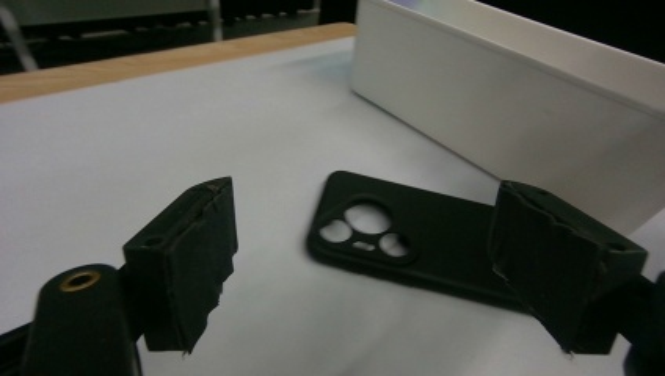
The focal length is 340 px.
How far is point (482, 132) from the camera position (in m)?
0.26

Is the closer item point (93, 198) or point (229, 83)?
point (93, 198)

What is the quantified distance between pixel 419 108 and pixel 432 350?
0.20m

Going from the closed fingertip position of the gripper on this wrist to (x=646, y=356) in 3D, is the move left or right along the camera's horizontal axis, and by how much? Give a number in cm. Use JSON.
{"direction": "right", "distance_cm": 4.6}

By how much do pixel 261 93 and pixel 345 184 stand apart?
15.4 centimetres

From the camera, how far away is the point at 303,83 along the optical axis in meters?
0.35

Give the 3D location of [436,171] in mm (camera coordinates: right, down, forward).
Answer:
(84, -14, 274)

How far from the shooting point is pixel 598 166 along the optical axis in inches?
8.45

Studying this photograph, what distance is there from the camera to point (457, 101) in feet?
0.88

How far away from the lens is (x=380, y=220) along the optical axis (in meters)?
0.22

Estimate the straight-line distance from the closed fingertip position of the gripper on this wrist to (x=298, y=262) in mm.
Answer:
93

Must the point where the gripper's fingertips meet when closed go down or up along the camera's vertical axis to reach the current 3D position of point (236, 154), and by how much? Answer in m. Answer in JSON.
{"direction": "up", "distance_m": 0.033}

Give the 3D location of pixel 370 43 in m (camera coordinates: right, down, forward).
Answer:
(0.034, -0.130, 0.304)

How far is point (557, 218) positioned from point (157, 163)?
23.9 cm

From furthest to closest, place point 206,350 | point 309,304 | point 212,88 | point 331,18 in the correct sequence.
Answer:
point 331,18, point 212,88, point 309,304, point 206,350

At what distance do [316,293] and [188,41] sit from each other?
2099 millimetres

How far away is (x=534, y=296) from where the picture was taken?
8.1cm

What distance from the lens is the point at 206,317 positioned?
0.258 ft

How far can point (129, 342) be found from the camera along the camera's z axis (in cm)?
5.0

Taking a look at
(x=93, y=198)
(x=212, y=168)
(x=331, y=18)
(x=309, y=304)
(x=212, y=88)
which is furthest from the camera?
(x=331, y=18)

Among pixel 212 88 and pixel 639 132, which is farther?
pixel 212 88

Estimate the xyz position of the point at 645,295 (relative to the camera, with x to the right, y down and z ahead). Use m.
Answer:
(0.058, 0.020, 0.063)

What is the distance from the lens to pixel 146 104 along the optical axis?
0.955 ft

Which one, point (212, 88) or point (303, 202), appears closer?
point (303, 202)

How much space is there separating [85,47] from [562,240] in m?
2.19

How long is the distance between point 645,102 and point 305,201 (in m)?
0.20

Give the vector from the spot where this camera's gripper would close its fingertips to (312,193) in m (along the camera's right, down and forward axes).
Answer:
(-0.023, -0.004, 0.123)
